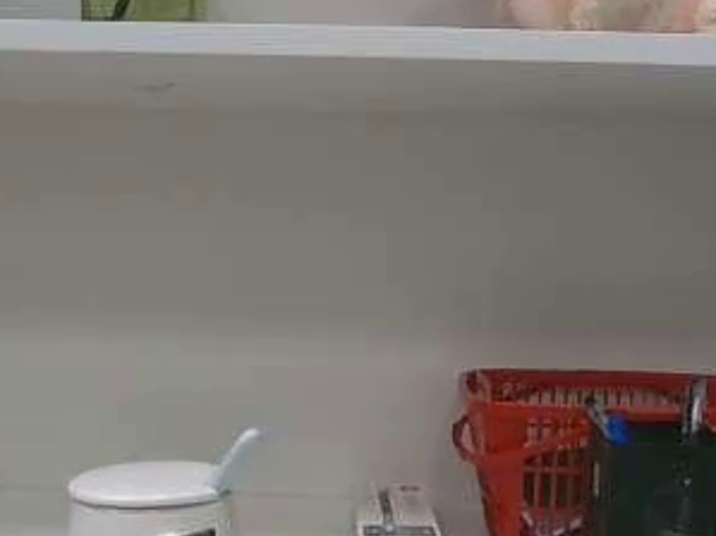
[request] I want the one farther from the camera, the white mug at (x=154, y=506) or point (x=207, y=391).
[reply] point (x=207, y=391)
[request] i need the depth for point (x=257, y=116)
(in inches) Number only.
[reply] 31.0
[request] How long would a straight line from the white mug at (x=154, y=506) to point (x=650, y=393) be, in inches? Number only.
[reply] 18.5
